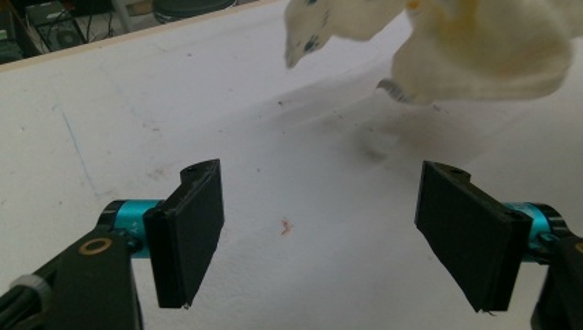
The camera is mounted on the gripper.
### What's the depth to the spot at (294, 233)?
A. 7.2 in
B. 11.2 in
A

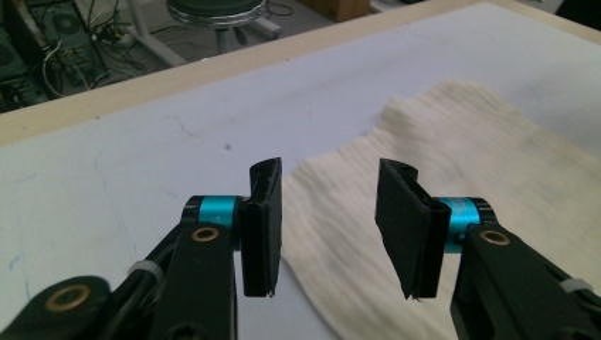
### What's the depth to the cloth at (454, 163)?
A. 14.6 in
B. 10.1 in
B

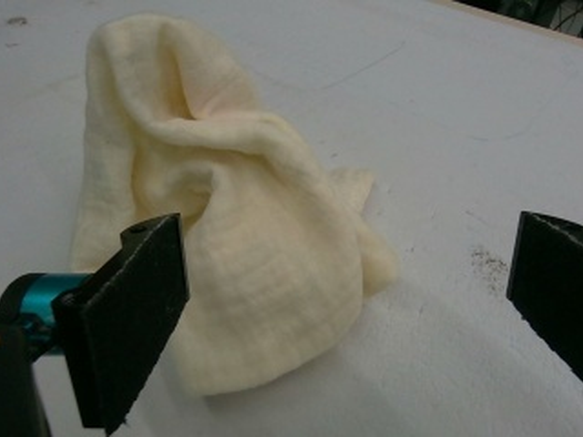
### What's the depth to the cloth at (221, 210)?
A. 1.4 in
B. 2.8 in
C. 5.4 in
C

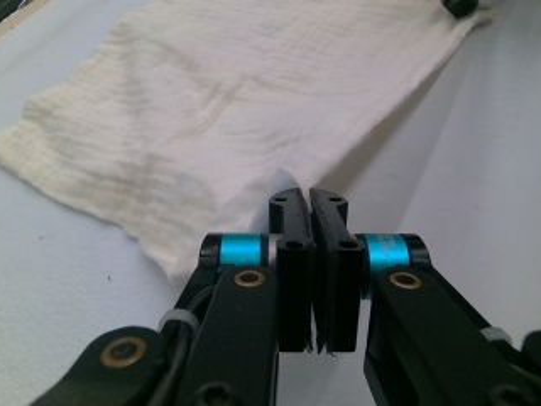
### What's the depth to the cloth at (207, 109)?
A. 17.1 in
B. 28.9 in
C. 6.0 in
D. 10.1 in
D

